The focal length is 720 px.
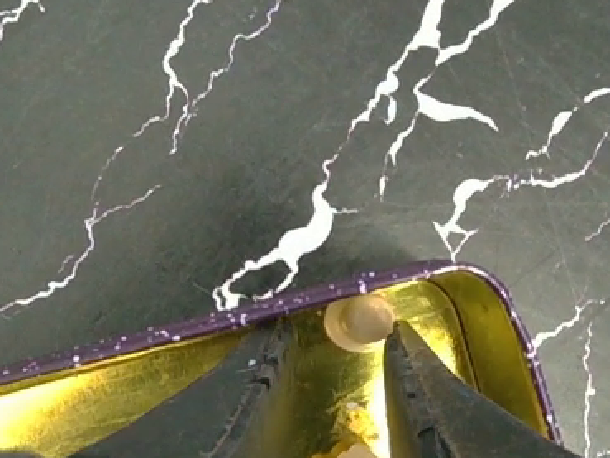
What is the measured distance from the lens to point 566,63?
193 mm

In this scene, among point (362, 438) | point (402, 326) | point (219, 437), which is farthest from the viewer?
point (362, 438)

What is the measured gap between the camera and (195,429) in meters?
0.087

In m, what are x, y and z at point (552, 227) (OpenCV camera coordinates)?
(0.066, 0.000, 0.188)

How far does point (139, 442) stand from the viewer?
8.2 centimetres

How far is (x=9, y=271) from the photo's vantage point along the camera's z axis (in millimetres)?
181

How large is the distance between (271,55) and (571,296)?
102mm

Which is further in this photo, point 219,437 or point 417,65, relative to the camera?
point 417,65

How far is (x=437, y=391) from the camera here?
99 mm

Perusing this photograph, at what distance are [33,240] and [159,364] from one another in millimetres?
44

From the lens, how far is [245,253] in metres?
0.183

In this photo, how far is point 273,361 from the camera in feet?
0.383

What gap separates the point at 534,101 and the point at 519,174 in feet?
0.068

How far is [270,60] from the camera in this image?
0.623 feet

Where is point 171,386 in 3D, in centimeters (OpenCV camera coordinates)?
(-3.3, 3.9, 17.7)

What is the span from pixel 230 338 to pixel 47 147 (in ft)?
0.219

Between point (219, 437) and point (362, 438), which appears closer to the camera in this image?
point (219, 437)

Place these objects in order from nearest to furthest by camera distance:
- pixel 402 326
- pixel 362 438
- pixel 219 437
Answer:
pixel 219 437
pixel 402 326
pixel 362 438

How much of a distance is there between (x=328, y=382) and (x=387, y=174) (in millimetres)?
56

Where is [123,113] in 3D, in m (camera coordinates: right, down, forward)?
(-0.046, -0.029, 0.187)

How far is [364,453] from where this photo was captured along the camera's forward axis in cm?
16.2

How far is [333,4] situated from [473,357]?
10.0 cm
